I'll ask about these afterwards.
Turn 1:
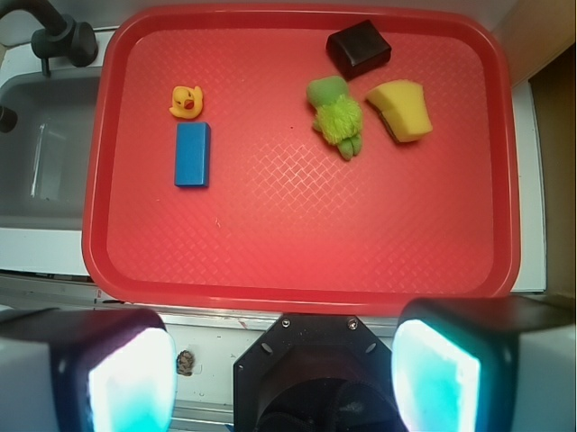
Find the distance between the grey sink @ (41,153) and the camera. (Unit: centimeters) 31.2 cm.
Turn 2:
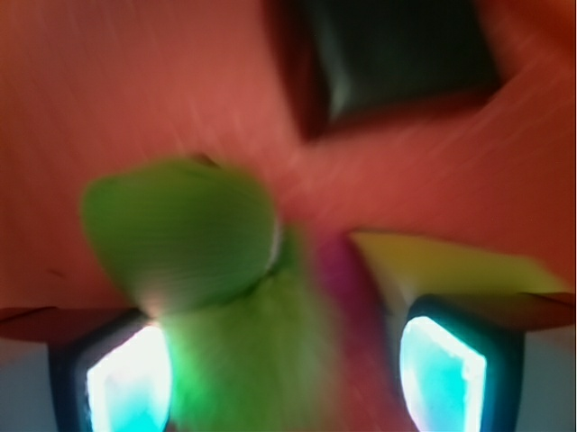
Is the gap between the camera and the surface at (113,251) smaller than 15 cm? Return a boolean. True
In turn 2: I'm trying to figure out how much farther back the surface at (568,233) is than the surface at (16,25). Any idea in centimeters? 2.7 cm.
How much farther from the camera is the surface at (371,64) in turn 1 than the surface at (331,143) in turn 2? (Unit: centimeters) 20.1 cm.
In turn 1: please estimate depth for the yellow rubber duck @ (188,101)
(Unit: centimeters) 28.0 cm.
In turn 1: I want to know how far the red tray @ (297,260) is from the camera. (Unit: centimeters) 28.4 cm.
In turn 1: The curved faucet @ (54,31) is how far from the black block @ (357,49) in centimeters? 30.8 cm.
